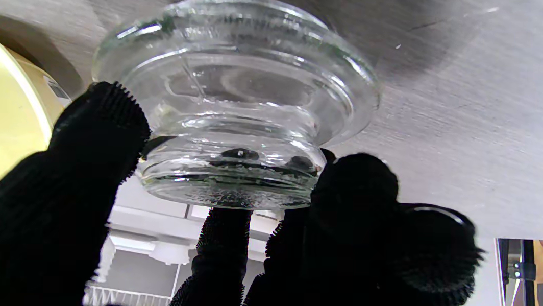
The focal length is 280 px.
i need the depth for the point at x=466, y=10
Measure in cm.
7.4 cm or so.
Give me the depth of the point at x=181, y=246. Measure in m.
Roughly 0.467 m from the viewpoint.
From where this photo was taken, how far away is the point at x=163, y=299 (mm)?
Maybe 431 mm.
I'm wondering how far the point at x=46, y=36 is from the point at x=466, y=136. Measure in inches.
7.9 in
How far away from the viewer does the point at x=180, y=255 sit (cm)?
Maybe 46.1 cm.
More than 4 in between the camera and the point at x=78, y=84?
yes
